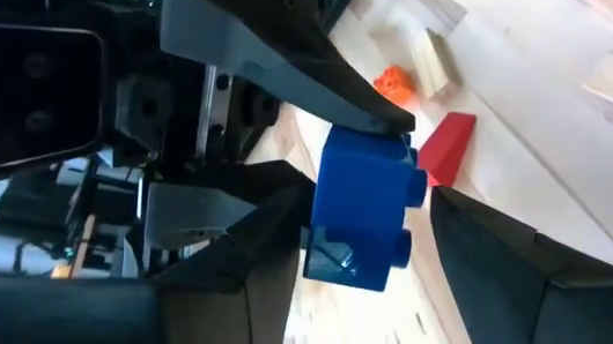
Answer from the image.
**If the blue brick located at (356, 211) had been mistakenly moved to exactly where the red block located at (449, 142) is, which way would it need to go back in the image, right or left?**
left

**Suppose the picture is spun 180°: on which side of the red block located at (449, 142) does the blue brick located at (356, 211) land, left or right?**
right

